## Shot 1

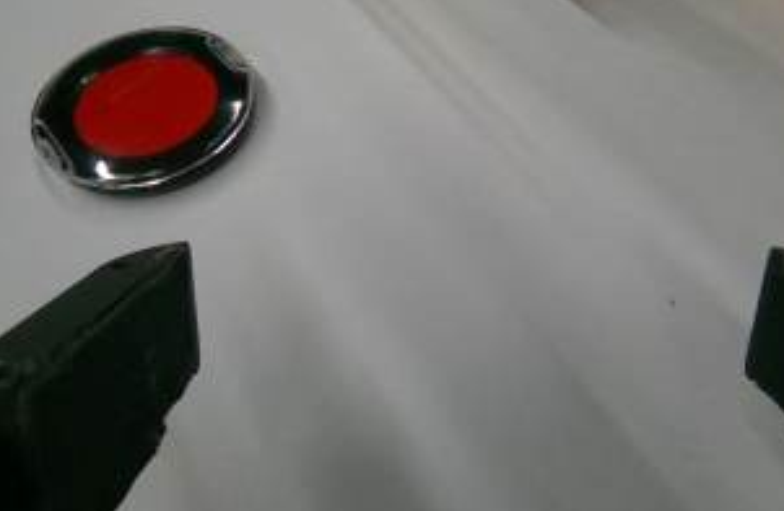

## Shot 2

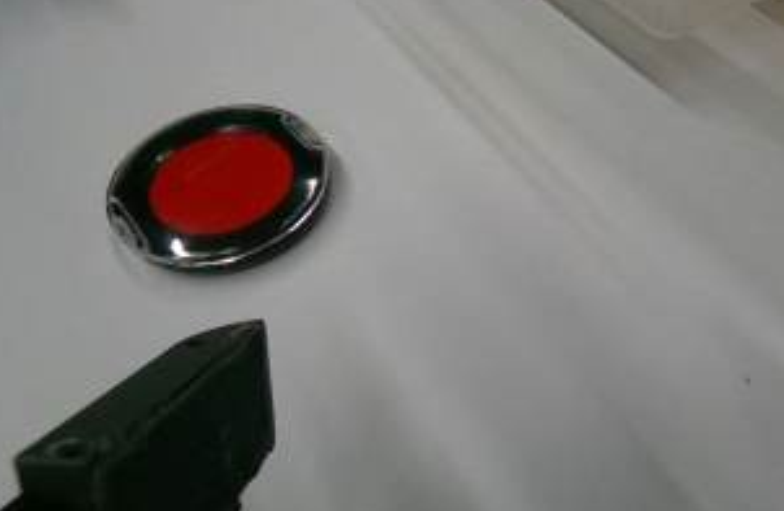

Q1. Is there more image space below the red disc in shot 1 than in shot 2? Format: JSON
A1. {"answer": "yes"}

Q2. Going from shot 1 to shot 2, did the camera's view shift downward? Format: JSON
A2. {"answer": "no"}

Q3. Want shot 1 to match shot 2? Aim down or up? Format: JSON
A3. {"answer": "up"}

